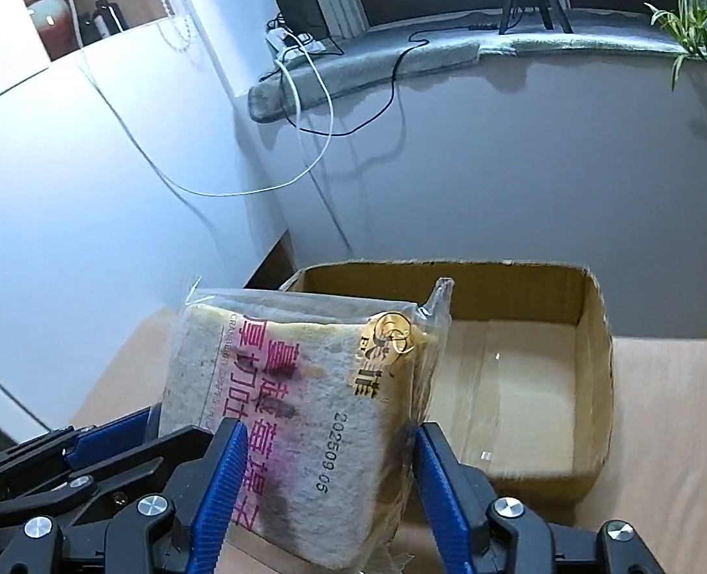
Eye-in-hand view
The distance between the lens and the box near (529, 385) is 276 mm.
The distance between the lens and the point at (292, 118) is 684 mm.
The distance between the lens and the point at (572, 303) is 291 mm.
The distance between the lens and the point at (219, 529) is 76 mm.
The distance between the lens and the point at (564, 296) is 290 mm.
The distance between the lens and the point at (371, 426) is 102 mm.
